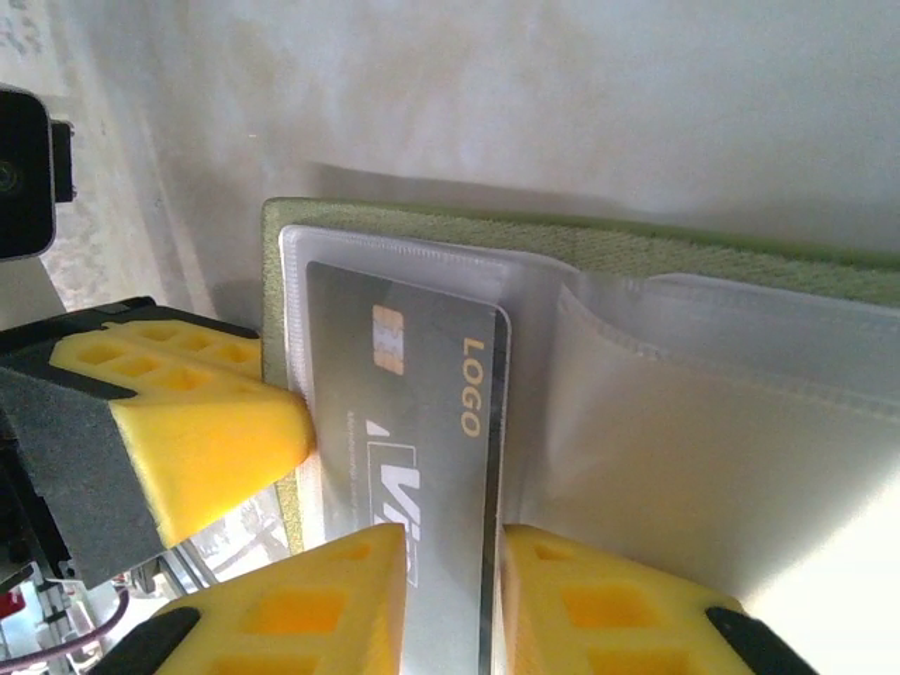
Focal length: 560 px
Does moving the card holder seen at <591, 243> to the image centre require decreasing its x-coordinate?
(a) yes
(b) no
(a) yes
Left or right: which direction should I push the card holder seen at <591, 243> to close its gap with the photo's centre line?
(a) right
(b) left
(b) left
